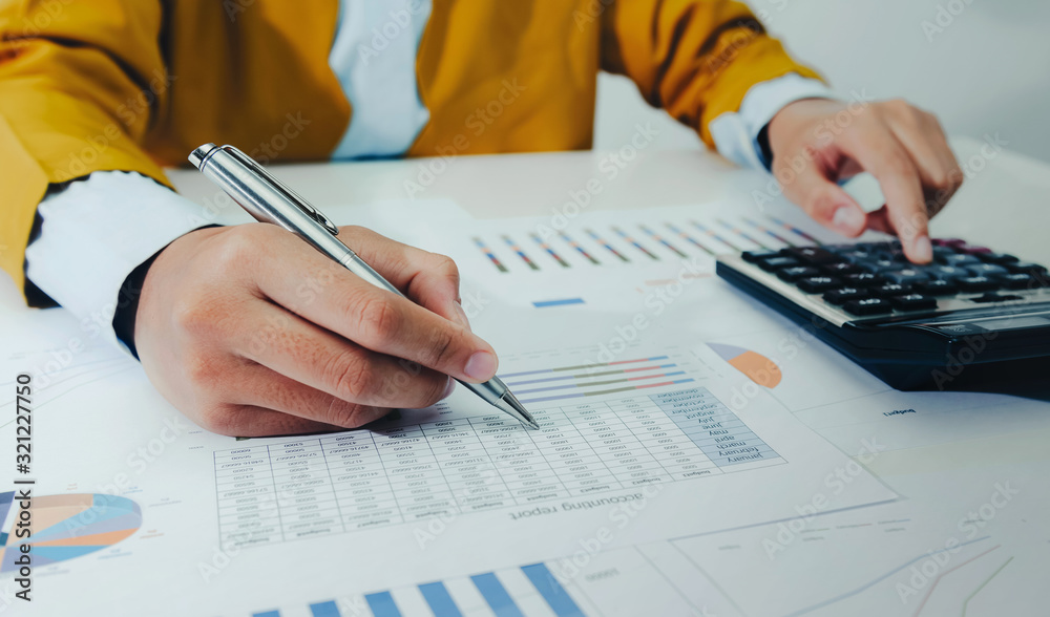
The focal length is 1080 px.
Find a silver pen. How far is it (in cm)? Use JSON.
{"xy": [315, 235], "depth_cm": 30.5}
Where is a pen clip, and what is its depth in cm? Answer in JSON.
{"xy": [284, 190], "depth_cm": 31.3}
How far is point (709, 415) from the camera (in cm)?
32.3
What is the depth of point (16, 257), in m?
0.372
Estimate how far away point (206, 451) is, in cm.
29.7
